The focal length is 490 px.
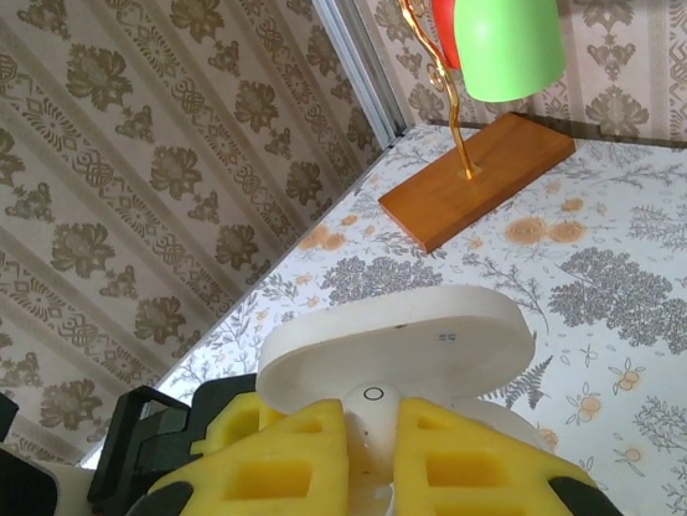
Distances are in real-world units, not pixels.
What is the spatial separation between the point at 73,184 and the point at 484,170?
47.1cm

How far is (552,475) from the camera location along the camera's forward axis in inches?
2.49

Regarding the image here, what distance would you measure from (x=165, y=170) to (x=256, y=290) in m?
0.188

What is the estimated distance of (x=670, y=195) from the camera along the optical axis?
44.7 centimetres

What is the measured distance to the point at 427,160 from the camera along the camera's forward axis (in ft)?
2.183

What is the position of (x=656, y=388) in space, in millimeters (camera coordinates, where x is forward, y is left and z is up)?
(340, -226, -94)

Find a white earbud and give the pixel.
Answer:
(372, 398)

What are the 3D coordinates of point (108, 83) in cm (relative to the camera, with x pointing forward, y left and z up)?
(54.1, 26.2, 19.5)

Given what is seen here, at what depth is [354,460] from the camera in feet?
0.290

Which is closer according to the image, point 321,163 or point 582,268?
point 582,268

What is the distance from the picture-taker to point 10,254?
527 millimetres

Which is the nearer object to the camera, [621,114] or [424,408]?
[424,408]

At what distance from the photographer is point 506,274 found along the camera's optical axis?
0.470 meters

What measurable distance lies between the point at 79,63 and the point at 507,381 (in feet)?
1.870

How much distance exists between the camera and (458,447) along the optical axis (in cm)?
7.2

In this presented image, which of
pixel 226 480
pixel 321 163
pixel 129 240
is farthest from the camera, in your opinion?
pixel 321 163

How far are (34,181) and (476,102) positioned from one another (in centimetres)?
54.9

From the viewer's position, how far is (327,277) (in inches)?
23.17
